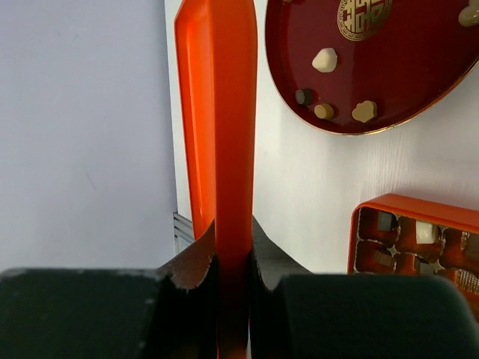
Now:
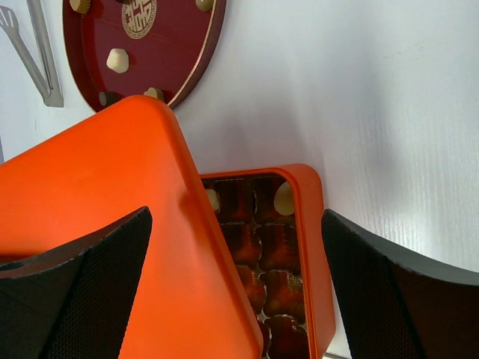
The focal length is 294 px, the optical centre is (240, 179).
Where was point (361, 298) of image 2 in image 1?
on the gripper
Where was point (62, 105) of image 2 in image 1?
hidden
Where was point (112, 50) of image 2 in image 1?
[323, 50]
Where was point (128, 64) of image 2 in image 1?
[335, 66]
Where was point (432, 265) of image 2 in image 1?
on the gripper
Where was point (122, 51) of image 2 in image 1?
[332, 52]
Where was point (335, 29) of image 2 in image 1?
out of view
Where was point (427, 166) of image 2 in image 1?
out of view
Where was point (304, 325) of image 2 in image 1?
out of view
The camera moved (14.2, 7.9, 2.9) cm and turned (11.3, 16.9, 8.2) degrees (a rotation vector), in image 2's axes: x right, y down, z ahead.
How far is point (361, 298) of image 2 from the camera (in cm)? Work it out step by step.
Match in image 1: it moves with the camera, so can't triangulate
Depth by eye ≈ 9.9 cm
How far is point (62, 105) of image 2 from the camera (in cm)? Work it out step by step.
Match in image 1: hidden, so can't triangulate
Depth by eye ≈ 51.7 cm
